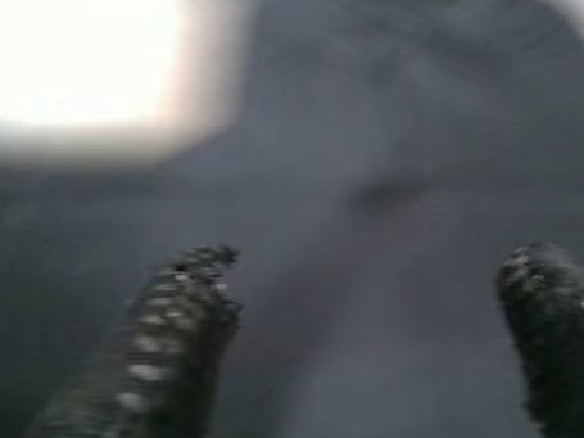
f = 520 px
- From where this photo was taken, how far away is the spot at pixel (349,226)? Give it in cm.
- 27.2 cm.
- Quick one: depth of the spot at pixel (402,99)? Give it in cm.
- 36.1 cm.
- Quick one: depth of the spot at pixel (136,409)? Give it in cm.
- 5.8 cm.
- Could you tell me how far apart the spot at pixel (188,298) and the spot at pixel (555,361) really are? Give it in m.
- 0.056 m.
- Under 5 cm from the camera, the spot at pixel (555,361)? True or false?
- False.
